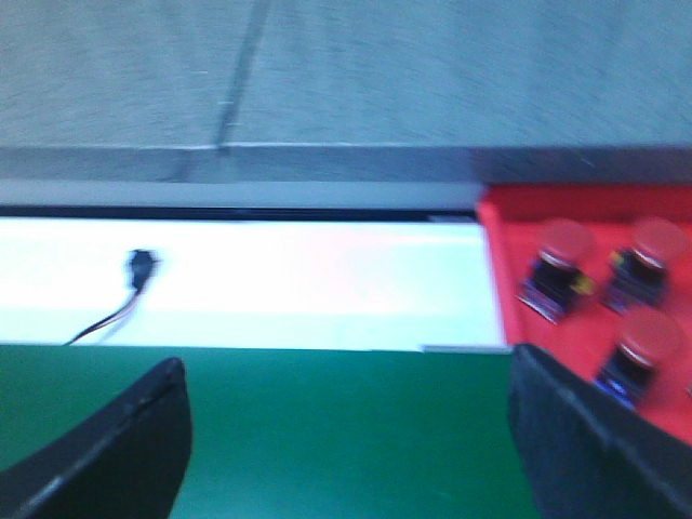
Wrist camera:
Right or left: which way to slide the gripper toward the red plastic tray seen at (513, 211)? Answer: Right.
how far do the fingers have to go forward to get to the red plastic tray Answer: 0.355 metres.
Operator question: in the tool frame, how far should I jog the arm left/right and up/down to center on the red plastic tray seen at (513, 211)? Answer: 0.145 metres right, 0.065 metres down.
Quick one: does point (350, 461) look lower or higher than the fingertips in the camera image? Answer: Lower.
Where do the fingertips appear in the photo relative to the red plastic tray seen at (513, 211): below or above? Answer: Below.
